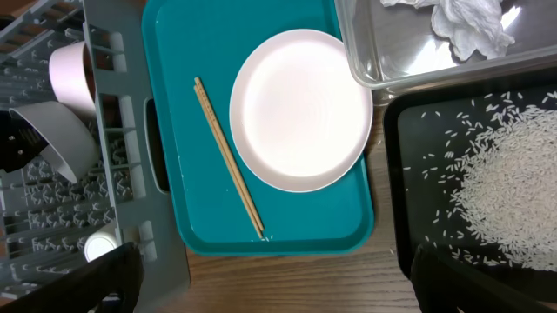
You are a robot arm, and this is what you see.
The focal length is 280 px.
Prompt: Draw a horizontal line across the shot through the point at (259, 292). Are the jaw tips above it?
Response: yes

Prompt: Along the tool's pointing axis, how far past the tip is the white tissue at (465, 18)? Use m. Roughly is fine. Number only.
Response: 0.18

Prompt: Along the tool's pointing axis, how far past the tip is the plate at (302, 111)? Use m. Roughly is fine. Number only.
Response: 0.27

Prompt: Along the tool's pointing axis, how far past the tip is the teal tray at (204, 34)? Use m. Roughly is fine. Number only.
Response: 0.37

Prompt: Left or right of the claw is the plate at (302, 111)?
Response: right

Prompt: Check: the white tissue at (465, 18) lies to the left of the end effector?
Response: no

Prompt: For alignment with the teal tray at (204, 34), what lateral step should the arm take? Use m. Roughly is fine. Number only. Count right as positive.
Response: -0.11

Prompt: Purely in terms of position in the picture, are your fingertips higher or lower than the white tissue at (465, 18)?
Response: lower

